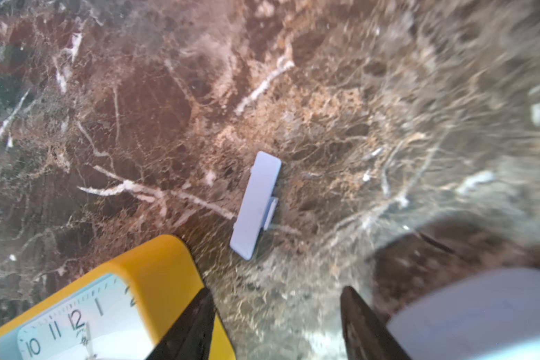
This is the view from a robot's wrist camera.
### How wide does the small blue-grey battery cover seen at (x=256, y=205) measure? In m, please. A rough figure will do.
I'd say 0.02 m.

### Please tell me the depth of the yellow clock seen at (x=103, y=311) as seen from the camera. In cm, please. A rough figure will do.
About 12 cm from the camera.

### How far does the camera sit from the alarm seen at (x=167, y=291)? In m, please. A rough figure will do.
Somewhere near 0.13 m.

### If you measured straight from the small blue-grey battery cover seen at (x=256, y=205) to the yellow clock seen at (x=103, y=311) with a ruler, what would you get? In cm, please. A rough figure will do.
They're about 10 cm apart.

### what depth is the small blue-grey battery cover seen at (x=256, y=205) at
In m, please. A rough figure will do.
I'd say 0.14 m.

